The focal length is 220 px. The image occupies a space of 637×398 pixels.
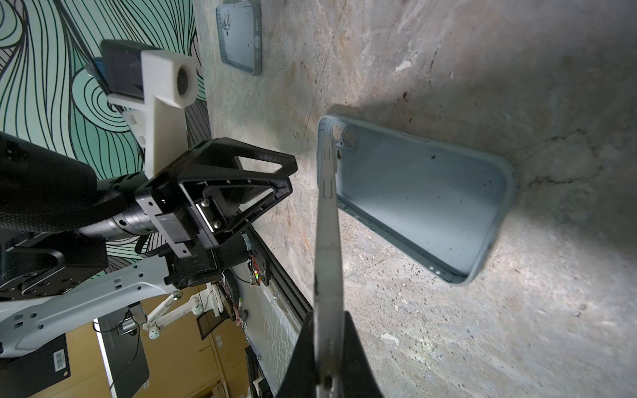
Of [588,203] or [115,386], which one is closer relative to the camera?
[588,203]

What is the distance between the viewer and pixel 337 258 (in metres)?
0.067

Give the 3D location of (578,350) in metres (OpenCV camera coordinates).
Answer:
(0.113, 0.066, 0.101)

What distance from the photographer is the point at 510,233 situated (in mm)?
113

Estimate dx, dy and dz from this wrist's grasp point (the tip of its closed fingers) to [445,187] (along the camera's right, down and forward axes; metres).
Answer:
(0.071, -0.055, 0.040)

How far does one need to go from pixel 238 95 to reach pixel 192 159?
242mm

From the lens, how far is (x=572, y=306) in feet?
0.327

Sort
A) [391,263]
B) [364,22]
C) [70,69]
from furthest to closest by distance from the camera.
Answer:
[70,69] > [391,263] > [364,22]

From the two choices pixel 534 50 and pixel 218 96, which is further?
pixel 218 96

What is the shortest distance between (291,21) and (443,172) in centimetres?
20.3

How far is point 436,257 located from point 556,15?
0.122m

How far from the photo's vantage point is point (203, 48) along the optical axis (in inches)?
19.53

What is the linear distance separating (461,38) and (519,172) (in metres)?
0.068

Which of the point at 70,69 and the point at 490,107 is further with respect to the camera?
the point at 70,69

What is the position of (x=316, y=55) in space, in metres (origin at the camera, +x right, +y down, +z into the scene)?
(-0.010, -0.119, 0.202)

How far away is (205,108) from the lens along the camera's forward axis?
0.621 meters

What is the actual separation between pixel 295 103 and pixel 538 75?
20.2 cm

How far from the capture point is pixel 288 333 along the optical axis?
1.343 ft

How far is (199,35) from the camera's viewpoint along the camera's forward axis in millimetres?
500

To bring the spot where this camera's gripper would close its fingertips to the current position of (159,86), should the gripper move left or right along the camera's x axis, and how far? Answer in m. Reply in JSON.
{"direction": "left", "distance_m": 0.113}

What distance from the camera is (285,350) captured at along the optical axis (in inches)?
17.59

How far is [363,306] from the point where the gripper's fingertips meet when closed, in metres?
0.143

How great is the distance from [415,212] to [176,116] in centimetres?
19.3

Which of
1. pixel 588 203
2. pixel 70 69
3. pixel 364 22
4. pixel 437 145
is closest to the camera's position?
pixel 588 203

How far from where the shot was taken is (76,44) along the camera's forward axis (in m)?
0.448

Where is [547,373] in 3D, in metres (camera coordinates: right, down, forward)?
(0.110, 0.083, 0.112)

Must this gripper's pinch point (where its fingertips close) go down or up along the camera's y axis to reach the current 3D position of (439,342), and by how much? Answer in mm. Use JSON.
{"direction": "down", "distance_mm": 48}
